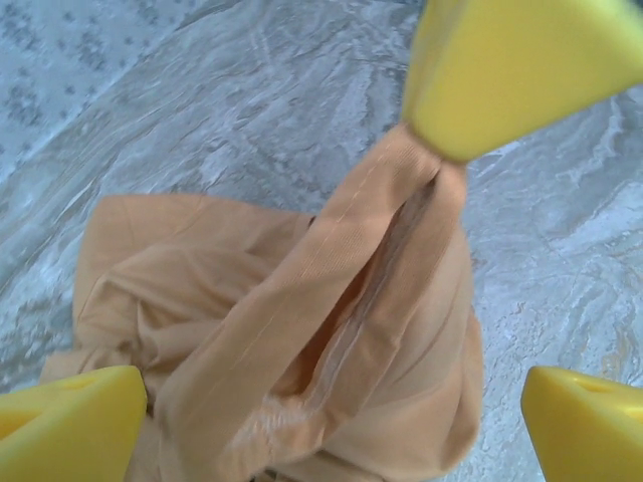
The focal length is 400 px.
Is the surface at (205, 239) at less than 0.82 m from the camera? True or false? True
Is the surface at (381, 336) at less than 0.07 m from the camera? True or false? False
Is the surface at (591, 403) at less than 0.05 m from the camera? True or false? False
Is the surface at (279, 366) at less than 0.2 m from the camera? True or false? True
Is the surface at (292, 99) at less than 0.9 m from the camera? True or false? True
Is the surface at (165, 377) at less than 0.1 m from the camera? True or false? False
